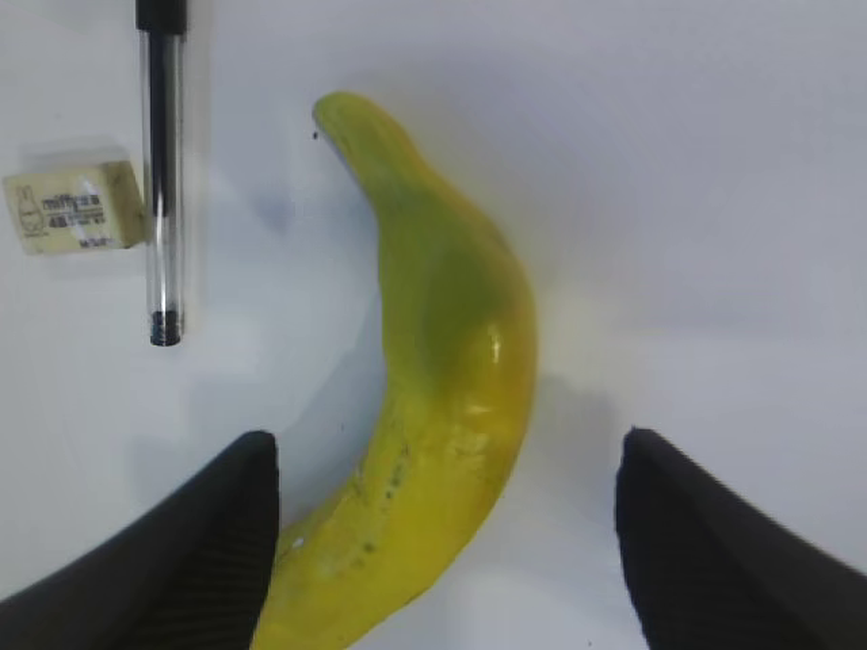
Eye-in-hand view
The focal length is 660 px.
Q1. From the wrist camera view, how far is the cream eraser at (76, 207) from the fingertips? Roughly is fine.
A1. 123 mm

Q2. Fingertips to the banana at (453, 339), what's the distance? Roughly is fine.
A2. 30 mm

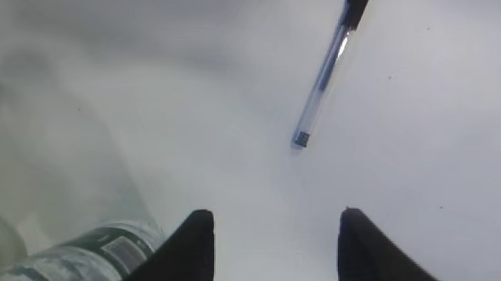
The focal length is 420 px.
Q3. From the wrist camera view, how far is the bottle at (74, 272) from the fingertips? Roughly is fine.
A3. 94 mm

